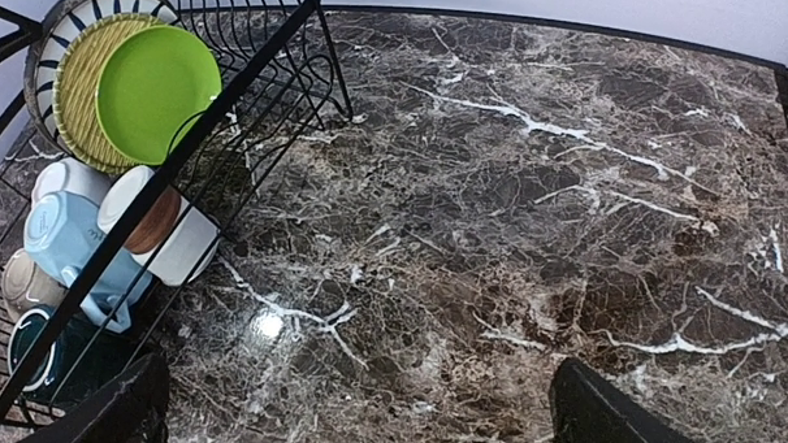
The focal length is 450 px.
**Question:** In the end effector's frame, what displacement reaches the woven plate at column 87, row 55? Use meters. Return JSON. Count left and down and forward as positive.
**Answer:** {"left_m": 0.281, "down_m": -0.019, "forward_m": 0.338}

**Question:** From the wrist camera, does the lime-green plate at column 159, row 81 show up left or right of the gripper? Return JSON.
**Answer:** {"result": "left"}

**Question:** I need to line up with the light blue mug. How far sideways? Use meters. Return JSON. Count left as positive.
**Answer:** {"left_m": 0.234}

